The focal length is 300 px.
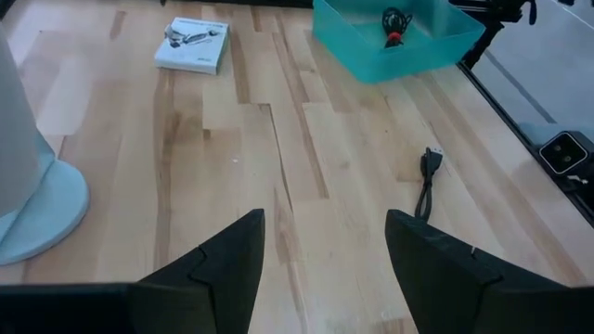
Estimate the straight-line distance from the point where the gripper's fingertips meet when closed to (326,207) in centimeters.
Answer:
21.6

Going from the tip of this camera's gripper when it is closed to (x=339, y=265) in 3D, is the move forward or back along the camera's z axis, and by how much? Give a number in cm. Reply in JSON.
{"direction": "forward", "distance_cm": 17.7}

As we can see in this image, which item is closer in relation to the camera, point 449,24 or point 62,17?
point 62,17

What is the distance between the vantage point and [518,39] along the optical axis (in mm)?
2276

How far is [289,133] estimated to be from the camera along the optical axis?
382mm

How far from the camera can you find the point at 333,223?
1.028 ft

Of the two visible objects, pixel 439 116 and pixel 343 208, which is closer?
pixel 343 208

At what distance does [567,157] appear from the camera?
1.291ft

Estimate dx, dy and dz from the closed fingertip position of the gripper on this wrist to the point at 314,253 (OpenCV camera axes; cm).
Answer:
(0.4, 6.2, 18.0)

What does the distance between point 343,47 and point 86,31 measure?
389mm

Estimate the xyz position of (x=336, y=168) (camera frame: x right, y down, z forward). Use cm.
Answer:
(4.4, -0.2, 35.9)

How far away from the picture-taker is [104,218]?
27.7cm

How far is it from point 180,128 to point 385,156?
25.5 centimetres

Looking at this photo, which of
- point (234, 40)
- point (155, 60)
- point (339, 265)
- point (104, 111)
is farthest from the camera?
point (234, 40)

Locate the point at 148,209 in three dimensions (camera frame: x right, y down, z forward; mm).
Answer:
(-147, 38, 290)

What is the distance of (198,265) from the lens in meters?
0.064

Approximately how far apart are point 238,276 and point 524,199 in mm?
429

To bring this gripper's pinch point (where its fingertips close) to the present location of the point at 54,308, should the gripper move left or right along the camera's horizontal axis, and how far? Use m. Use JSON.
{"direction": "left", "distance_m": 0.039}

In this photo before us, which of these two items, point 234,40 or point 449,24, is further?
point 449,24

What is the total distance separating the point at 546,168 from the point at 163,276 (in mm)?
518

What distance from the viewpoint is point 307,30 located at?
546 mm

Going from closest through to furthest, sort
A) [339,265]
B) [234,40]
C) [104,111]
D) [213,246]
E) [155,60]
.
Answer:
[213,246] < [339,265] < [104,111] < [155,60] < [234,40]

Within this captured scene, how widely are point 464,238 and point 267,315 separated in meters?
0.226

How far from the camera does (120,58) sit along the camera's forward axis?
417 millimetres

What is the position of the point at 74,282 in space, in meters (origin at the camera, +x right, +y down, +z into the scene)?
(-0.183, 0.092, 0.242)

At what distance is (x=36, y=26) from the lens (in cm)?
43.0

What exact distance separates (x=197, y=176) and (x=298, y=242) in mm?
128
